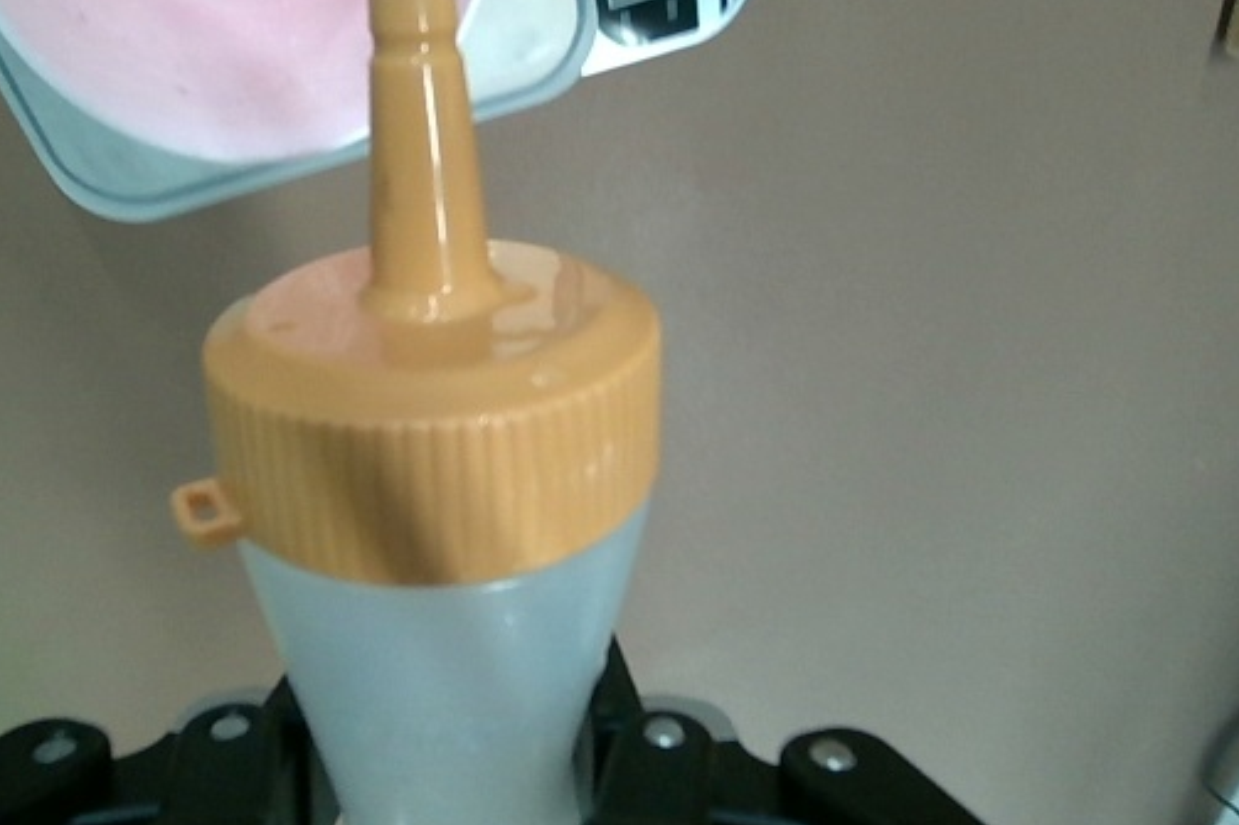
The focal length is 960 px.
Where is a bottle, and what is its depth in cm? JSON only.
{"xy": [437, 395], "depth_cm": 9.1}
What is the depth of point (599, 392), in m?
0.095
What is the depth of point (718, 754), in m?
0.112
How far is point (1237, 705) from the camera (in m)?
0.800
